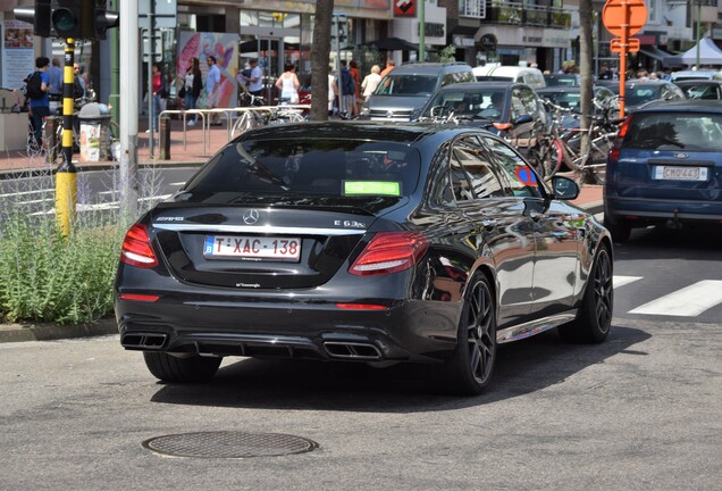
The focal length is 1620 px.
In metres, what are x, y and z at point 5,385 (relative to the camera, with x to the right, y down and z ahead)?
(-1.90, 0.75, 8.65)

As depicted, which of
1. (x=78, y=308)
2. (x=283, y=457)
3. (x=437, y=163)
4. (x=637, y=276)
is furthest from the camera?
(x=637, y=276)

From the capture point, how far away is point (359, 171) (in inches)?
330

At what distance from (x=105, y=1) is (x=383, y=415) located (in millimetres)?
6140

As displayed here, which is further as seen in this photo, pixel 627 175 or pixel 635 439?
pixel 627 175

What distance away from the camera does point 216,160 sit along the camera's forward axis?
8.73 m

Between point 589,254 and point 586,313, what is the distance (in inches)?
15.2

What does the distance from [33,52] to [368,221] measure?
35.5m

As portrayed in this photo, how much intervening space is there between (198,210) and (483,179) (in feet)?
6.38

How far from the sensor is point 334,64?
58656 mm

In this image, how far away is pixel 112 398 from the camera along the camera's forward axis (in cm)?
830

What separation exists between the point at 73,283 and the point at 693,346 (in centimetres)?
410

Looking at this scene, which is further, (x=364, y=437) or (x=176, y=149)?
(x=176, y=149)

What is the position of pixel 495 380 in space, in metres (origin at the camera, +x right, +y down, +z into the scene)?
(0.76, 0.76, 9.10)

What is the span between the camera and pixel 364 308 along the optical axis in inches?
302

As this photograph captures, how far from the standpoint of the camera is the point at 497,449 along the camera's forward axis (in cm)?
704

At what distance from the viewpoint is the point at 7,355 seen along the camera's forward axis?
9805 mm

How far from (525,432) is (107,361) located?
3.14m

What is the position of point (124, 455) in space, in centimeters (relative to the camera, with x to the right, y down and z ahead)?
(-99, 88, 677)

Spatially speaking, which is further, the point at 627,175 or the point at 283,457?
the point at 627,175

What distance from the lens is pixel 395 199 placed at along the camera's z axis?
26.6 ft

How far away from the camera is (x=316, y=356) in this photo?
776 centimetres

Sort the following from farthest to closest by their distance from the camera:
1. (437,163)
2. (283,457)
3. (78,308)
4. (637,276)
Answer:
(637,276) → (78,308) → (437,163) → (283,457)
